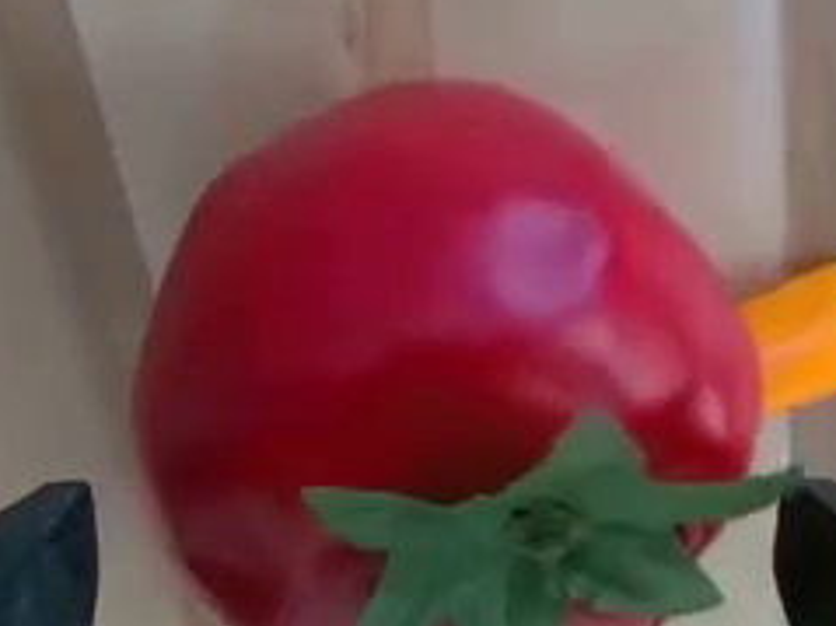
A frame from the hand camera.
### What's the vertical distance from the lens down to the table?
14.4 cm

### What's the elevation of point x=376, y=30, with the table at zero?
0.0 cm

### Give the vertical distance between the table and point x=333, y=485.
5.7 cm

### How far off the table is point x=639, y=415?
5.6 cm

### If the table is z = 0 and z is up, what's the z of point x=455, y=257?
5.1 cm

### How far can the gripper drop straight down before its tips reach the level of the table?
5.6 cm

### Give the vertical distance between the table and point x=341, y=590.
5.9 cm

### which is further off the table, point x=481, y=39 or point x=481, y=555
Point x=481, y=555

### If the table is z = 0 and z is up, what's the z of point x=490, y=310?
5.4 cm

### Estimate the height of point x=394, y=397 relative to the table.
5.6 cm

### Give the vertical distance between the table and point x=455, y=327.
5.4 cm

